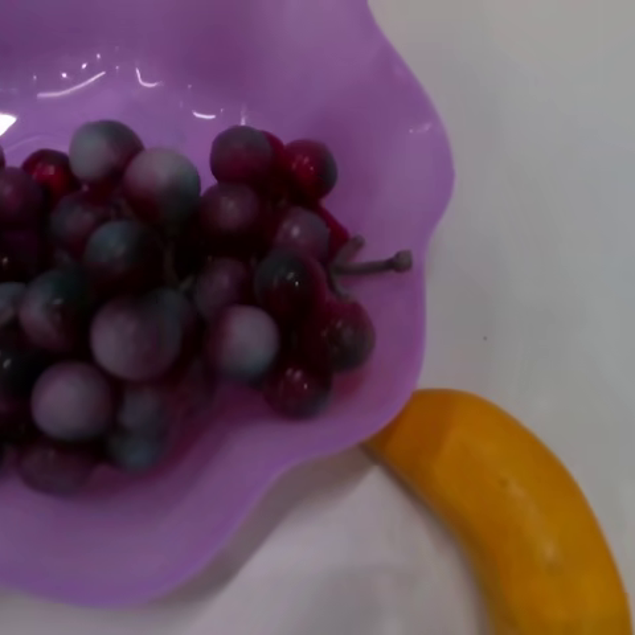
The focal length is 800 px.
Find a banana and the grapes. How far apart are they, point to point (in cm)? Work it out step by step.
Banana: pixel (513, 517), depth: about 21.7 cm
Grapes: pixel (156, 306), depth: about 18.7 cm
Offset across the image: about 10.4 cm
Depth offset = 21.7 - 18.7 = 3.0 cm
Total distance = sqrt(offset across the image^2 + depth offset^2) = sqrt(10.4^2 + 3.0^2) = 10.8 cm
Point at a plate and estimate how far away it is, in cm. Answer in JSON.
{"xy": [381, 106], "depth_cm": 24.3}
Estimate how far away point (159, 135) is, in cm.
27.1
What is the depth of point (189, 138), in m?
0.272
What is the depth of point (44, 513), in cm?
20.4
